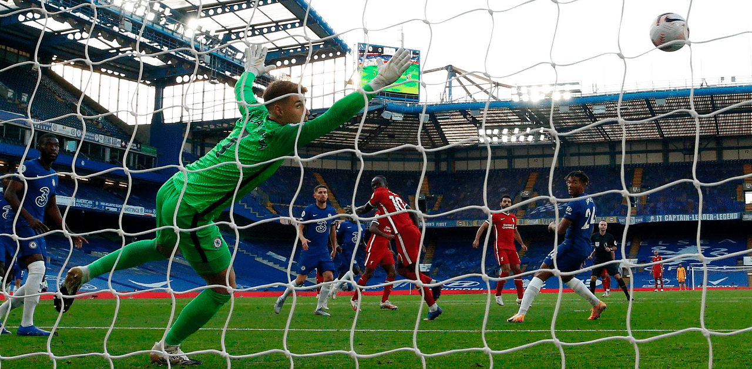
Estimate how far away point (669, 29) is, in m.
4.73
